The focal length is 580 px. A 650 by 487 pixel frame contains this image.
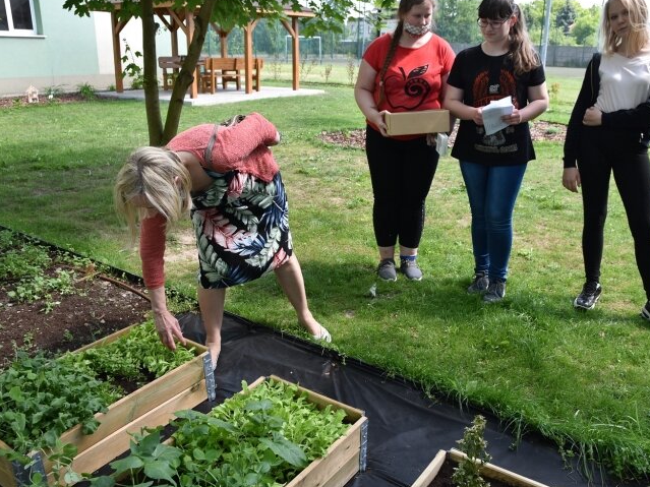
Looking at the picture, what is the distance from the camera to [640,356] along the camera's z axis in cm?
275

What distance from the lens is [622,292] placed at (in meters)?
3.48

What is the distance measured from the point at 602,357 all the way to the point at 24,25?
15.5 metres

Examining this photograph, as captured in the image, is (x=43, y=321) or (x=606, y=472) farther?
(x=43, y=321)

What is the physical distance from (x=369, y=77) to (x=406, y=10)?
1.34 feet

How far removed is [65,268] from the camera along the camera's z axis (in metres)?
3.84

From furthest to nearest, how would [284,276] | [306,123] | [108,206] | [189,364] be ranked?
[306,123], [108,206], [284,276], [189,364]

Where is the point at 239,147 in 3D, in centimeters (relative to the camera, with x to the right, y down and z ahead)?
(-34, -38, 232)

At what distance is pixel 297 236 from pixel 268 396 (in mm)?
2554

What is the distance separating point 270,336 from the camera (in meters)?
3.04

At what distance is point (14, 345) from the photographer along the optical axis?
9.36 feet

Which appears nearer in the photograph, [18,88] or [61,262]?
[61,262]

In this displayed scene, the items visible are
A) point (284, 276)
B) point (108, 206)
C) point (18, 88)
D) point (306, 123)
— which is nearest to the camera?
point (284, 276)

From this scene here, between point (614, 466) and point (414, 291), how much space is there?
1.63 metres

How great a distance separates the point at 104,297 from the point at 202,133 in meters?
1.61

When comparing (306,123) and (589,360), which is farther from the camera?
(306,123)

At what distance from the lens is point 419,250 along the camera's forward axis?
4.25 m

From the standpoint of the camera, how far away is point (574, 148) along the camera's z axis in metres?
3.03

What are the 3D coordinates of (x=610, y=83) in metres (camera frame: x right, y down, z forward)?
(1.40, -0.78, 2.81)

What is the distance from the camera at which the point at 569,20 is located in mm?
67295

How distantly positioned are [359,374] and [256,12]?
10.8 ft

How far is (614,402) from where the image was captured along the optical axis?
2.41 meters

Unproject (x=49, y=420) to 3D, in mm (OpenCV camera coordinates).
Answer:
(-909, 585, 1941)
